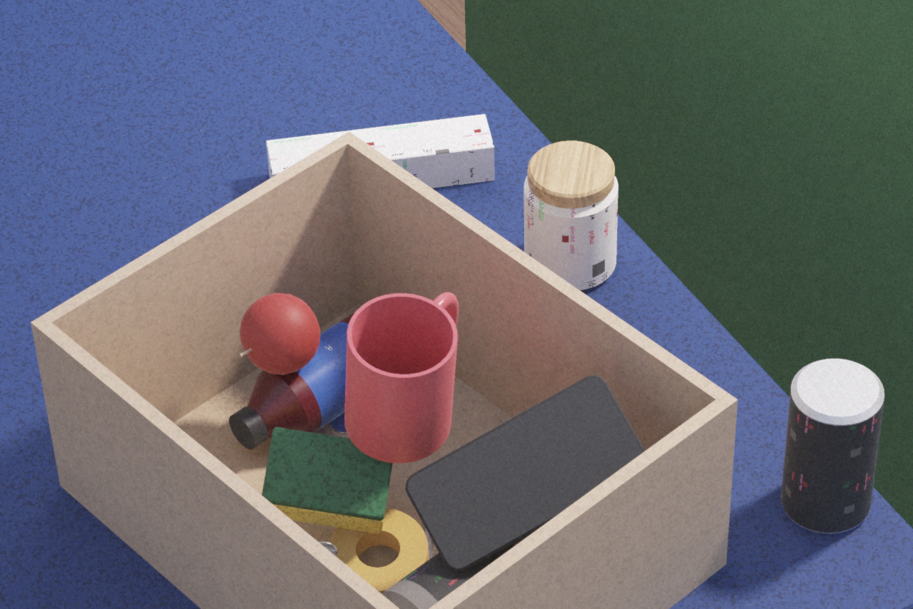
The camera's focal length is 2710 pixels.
From where the picture was taken, the phone is about 1.9 m away.
To grasp the sponge near (326, 480), the gripper must open about 0.1 m.
The estimated distance from the jar near (572, 212) to the sponge near (326, 480) is 0.3 m.
The sponge near (326, 480) appears at a camera distance of 1.9 m.
